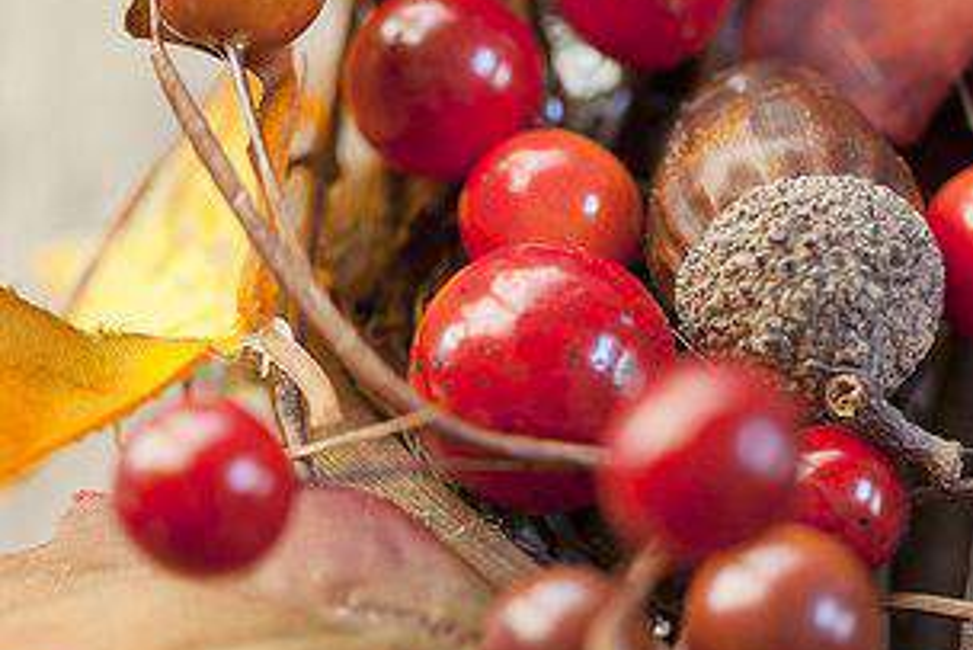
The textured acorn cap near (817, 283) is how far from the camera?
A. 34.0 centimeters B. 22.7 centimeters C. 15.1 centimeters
B.
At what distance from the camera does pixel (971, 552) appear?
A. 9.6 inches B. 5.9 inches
A.
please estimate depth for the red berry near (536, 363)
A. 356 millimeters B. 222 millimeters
B.
